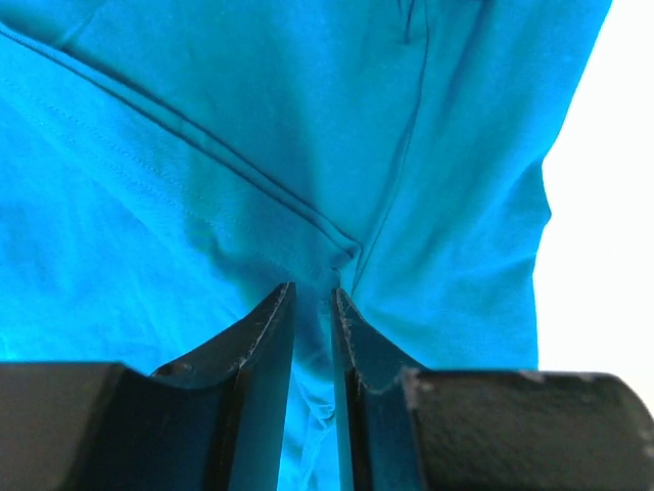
- depth from camera for the teal cloth near (x=205, y=153)
[cm]
= 15.1
- What's the z-distance of point (x=197, y=83) from the camera? [cm]
= 14.5
- So how far away from us is point (x=409, y=336) in this picture? [cm]
= 17.1
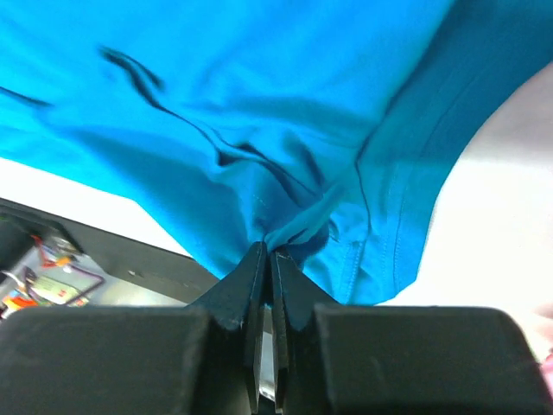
- depth from camera for the teal fabric near (x=259, y=130)
[cm]
= 16.3
- What's the z-distance of point (x=351, y=240) from the camera? [cm]
= 19.8
- So how far away from us is point (x=447, y=180) in this picture? [cm]
= 15.2
